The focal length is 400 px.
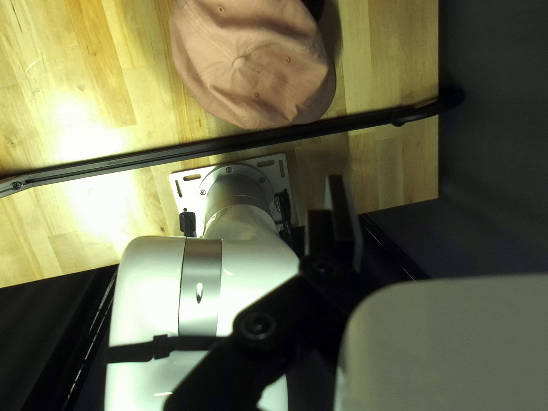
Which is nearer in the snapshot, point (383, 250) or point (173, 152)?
point (173, 152)

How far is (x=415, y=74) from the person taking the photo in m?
0.646

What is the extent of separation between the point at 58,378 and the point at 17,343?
20.4 centimetres

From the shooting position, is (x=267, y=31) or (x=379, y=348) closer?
(x=379, y=348)

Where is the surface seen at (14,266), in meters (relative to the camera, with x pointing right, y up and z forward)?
(-0.425, -0.099, 0.671)

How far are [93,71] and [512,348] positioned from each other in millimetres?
634

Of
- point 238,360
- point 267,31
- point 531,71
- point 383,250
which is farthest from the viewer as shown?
point 383,250

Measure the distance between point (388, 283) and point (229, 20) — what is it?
0.722 meters

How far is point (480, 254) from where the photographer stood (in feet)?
2.161

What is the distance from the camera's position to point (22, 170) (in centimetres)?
61.9

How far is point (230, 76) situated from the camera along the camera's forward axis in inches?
18.52

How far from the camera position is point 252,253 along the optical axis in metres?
0.382

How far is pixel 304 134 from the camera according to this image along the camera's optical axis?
0.638 meters

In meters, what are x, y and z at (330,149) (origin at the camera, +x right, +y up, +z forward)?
(0.093, 0.092, 0.664)

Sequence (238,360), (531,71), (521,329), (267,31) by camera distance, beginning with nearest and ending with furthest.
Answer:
(521,329) → (238,360) → (267,31) → (531,71)

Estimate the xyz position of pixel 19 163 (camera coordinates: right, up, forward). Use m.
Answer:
(-0.381, 0.063, 0.615)

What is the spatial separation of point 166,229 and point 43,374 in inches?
22.10

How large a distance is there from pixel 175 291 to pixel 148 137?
1.097ft

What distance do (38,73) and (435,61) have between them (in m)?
0.595

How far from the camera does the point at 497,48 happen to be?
1.708 ft

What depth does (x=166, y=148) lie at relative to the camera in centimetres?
63.3

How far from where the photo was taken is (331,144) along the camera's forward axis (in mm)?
661
